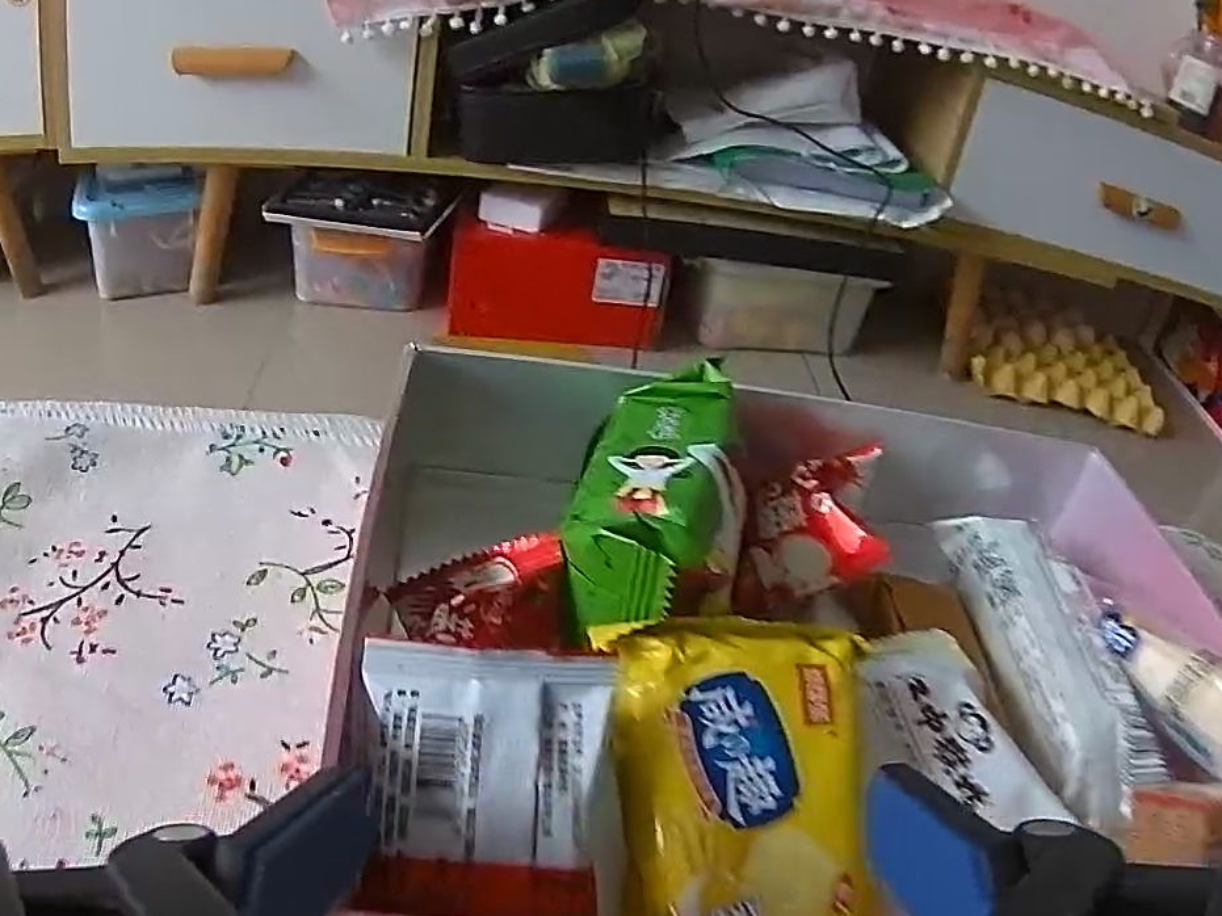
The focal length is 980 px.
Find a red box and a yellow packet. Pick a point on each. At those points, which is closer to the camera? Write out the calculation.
Red box: at (558, 280), depth ≈ 97.9 cm
Yellow packet: at (742, 778), depth ≈ 19.6 cm
Depths: 19.6 < 97.9
Closer to the camera: yellow packet
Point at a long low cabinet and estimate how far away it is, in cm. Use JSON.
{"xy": [230, 57], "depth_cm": 78.0}
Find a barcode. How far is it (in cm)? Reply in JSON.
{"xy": [439, 749], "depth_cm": 18.1}
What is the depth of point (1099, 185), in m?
0.924
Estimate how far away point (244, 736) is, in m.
0.228
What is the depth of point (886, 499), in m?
0.334
